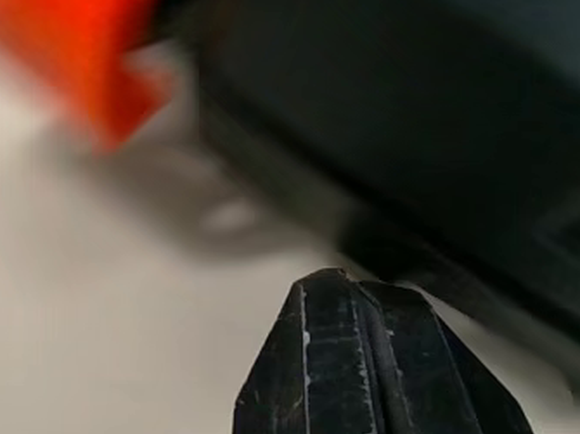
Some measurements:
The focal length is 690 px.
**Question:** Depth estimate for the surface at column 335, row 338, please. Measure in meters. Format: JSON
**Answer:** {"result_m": 0.071}

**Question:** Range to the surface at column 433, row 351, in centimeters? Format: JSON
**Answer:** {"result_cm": 6.9}

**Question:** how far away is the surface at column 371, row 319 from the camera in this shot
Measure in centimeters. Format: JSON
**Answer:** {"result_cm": 7.4}

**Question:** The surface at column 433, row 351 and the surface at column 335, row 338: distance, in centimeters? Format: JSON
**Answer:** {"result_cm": 1.0}

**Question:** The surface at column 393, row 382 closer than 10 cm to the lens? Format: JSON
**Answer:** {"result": true}

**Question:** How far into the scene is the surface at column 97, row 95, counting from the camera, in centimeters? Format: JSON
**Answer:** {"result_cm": 7.4}

